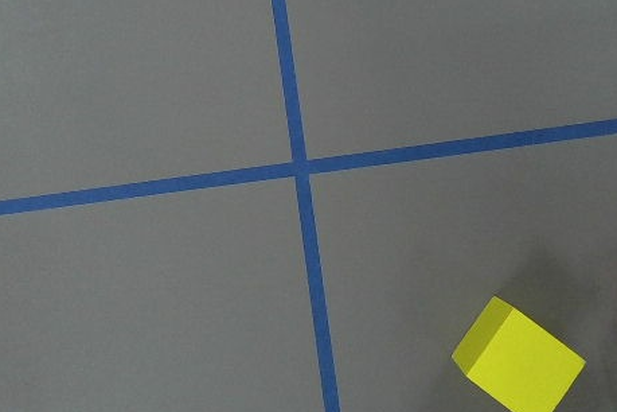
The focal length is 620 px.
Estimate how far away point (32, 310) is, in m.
0.438
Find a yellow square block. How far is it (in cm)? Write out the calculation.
Position in the image: (507, 354)
Edges: (492, 395), (542, 328)
Size in the image = √((542 − 492)² + (395 − 328)²) = 84 px
True size ≈ 4.8 cm
Distance = focal length × true size / size in the image = 620 × 4.8 / 84 = 35.4 cm
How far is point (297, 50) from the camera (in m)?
0.446
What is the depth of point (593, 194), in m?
0.420
